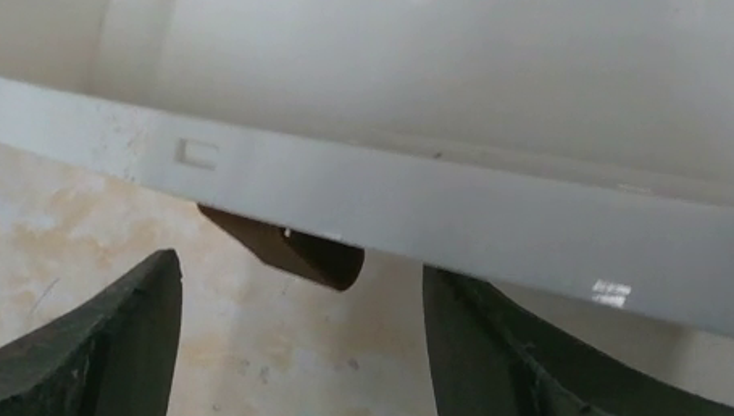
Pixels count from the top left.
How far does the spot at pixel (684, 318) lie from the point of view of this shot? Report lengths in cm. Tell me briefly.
Roughly 8.7cm.

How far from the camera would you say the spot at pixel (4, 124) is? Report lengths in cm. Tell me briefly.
Somewhere near 14.0cm.

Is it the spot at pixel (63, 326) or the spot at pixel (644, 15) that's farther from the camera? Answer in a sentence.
The farther one is the spot at pixel (644, 15).

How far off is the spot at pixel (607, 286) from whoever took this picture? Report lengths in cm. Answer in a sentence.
The spot at pixel (607, 286) sits about 9.1cm away.

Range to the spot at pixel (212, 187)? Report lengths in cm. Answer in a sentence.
The spot at pixel (212, 187) sits about 11.7cm away.

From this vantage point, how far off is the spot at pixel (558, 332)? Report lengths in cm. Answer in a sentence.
It's 10.1cm away.

